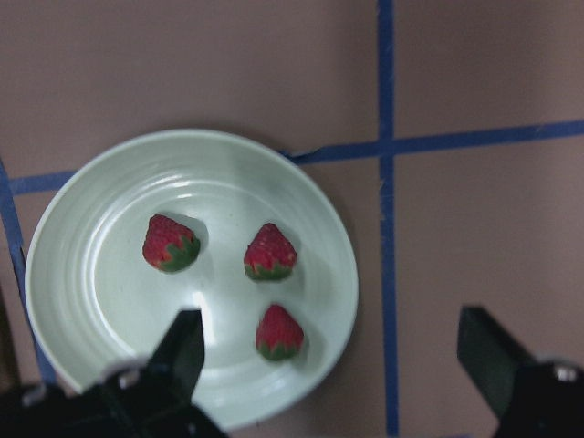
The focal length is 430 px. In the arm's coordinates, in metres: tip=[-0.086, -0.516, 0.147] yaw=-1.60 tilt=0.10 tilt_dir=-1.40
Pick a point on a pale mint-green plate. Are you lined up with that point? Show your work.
Pale mint-green plate: pixel (102, 307)
Where the gripper would land: (304, 245)
Gap right in the picture ≈ -0.131 m
Gap up in the picture ≈ -0.038 m
Picture right, in the arm's axes = (cos(yaw), sin(yaw)) = (cos(-1.60), sin(-1.60)) = (-0.029, -1.000)
Picture up, in the arm's axes = (-sin(yaw), cos(yaw)) = (1.000, -0.029)
Move = gap right × picture right + gap up × picture up = -0.131 × (-0.029, -1.000) + (-0.038) × (1.000, -0.029) = (-0.034, 0.132) m
Target = tip + move = (-0.086, -0.516) + (-0.034, 0.132) = (-0.120, -0.384) m
Length of the move = √((-0.034)² + 0.132²) = 0.136 m
Lined up (within 0.02 m)? 0.136 ≥ 0.02, so no
